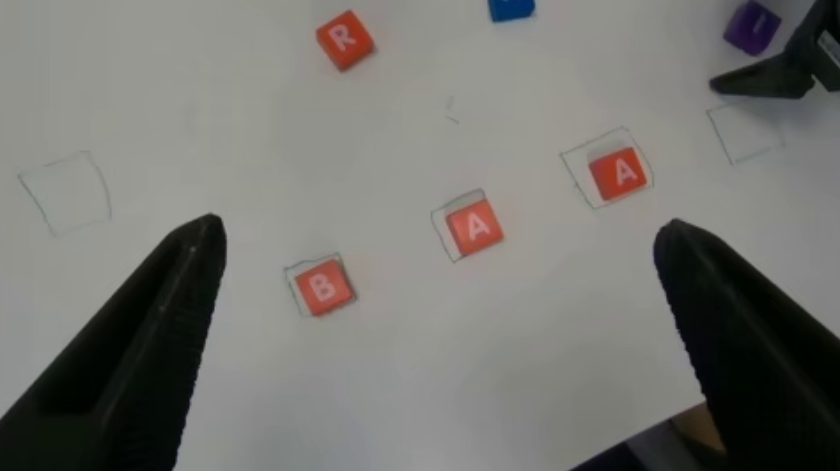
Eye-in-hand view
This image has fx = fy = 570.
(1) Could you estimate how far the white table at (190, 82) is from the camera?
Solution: 40.3 centimeters
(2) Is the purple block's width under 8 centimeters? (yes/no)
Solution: yes
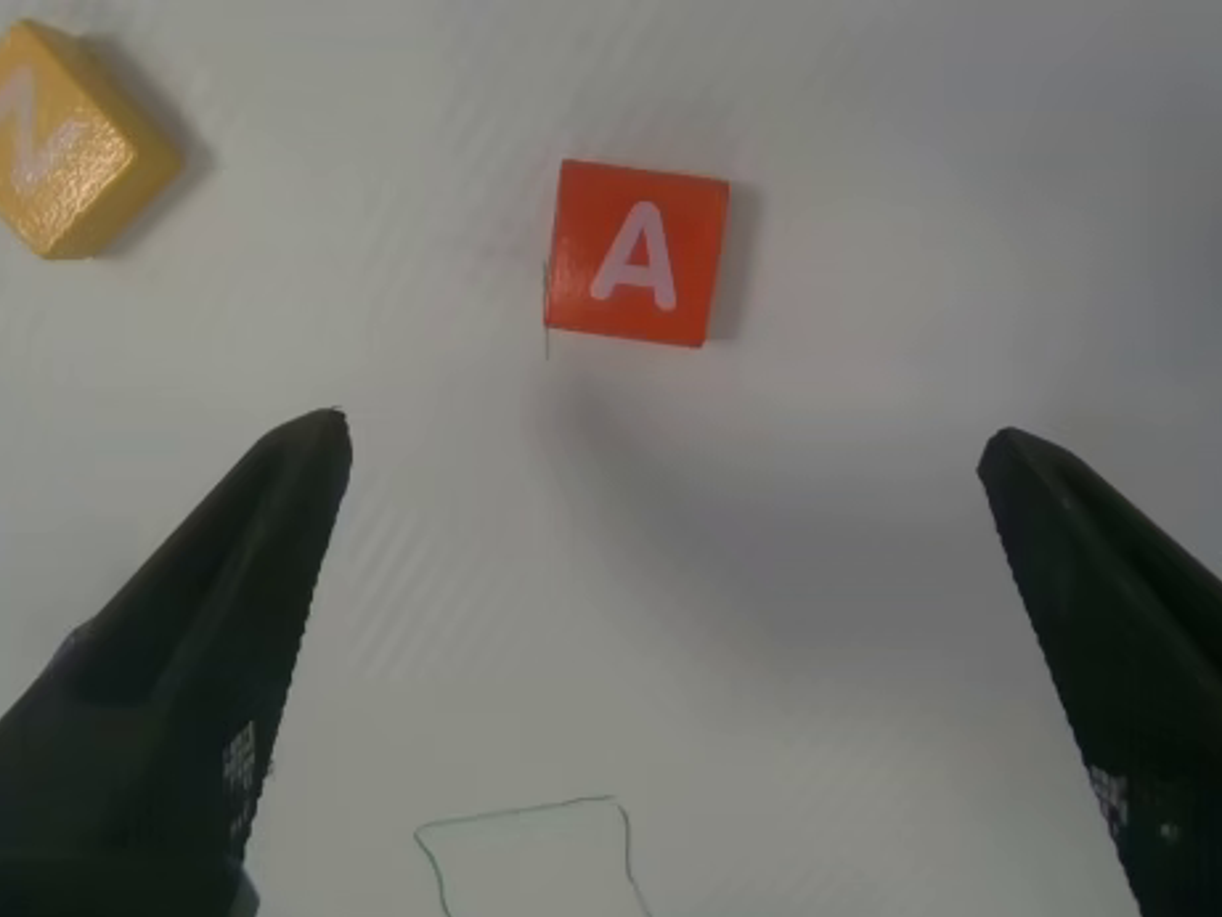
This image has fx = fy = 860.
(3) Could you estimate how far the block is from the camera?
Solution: 15.2 centimeters
